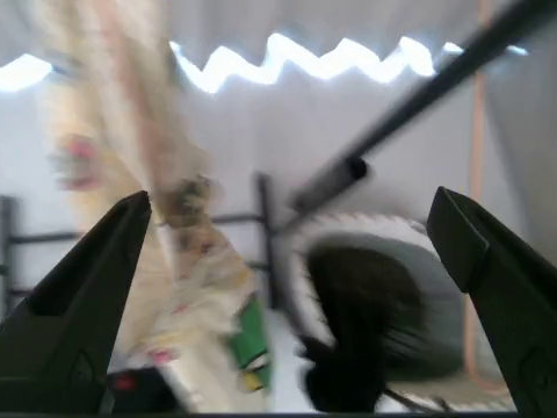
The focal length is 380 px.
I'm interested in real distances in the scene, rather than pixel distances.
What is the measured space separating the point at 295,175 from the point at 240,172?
6.75 inches

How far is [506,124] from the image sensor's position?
1325 mm

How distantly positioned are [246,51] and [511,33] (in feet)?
3.614

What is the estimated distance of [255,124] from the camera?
119.0 cm

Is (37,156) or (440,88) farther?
(37,156)

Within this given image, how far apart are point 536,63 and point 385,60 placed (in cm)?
45.7

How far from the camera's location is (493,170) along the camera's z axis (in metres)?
1.318

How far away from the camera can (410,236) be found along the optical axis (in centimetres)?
81.1

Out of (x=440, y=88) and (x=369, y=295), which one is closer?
(x=440, y=88)

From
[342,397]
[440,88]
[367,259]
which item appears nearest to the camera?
[440,88]

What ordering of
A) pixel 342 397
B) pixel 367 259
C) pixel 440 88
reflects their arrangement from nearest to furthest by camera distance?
pixel 440 88, pixel 342 397, pixel 367 259

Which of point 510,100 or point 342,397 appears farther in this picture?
point 510,100

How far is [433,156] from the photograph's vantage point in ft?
4.217

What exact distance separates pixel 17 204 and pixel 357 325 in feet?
3.153

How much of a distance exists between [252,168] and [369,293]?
19.89 inches

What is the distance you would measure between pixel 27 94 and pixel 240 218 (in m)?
0.724

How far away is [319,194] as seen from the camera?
0.530 meters

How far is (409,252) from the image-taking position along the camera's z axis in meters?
0.933

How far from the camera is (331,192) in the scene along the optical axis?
48.7 centimetres

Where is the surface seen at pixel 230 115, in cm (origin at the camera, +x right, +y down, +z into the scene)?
(-15.1, -29.5, 117.8)

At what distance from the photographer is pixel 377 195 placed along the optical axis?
48.44 inches

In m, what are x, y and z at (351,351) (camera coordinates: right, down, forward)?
(0.128, 0.251, 0.672)

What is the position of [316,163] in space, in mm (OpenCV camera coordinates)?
(120, -148, 1209)
